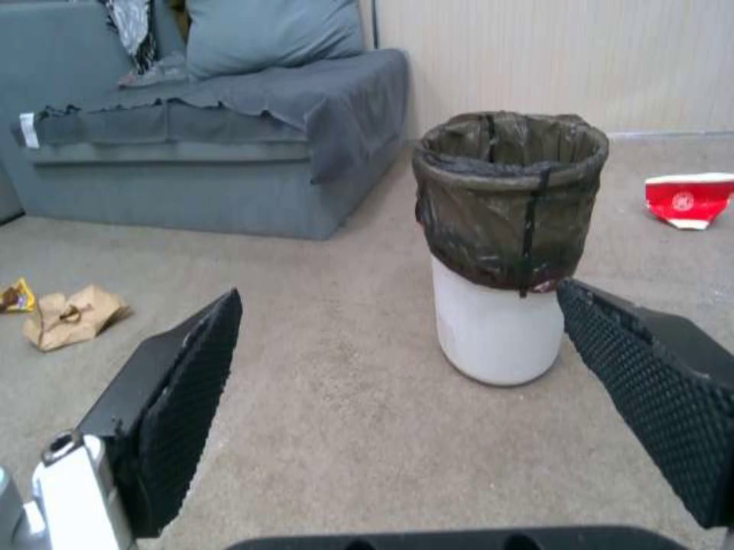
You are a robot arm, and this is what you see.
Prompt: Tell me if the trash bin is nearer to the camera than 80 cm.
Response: Yes

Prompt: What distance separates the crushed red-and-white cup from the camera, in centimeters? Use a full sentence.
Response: The z-distance from the camera to the crushed red-and-white cup is 79.7 cm.

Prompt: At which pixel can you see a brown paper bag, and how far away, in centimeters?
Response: (69, 315), 73.9 cm

